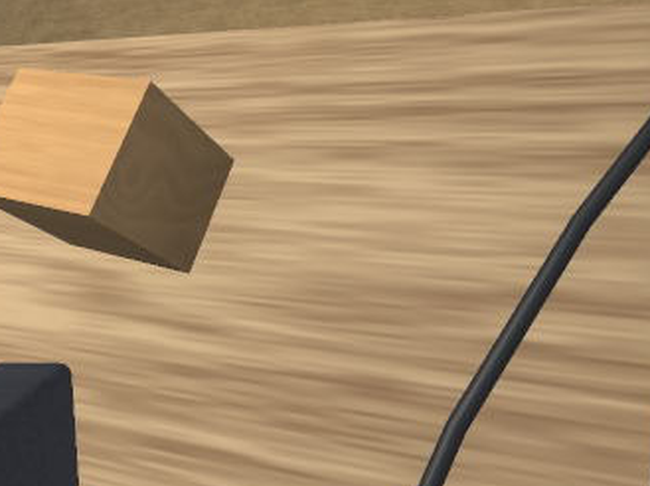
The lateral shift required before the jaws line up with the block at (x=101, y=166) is 8.6 centimeters left.
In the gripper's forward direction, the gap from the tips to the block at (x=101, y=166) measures 10.9 centimeters.
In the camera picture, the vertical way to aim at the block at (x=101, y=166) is up.
